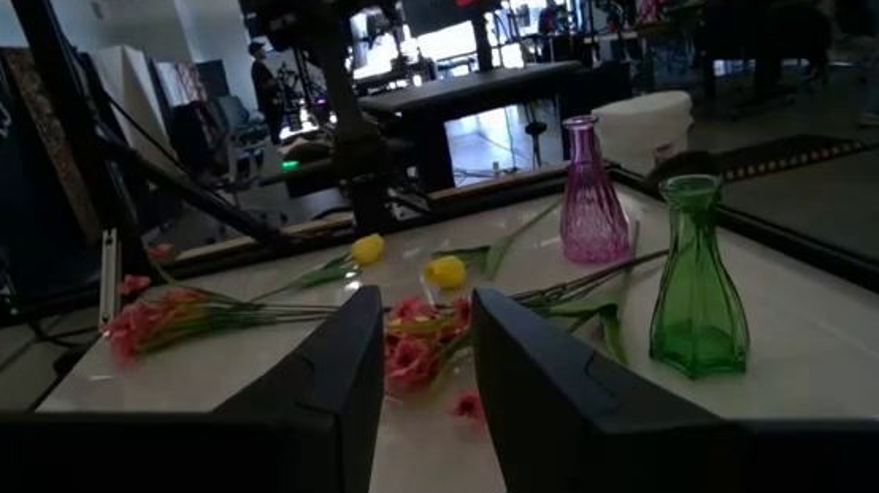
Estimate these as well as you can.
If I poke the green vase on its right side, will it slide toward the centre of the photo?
yes

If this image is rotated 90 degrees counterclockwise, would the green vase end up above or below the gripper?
above

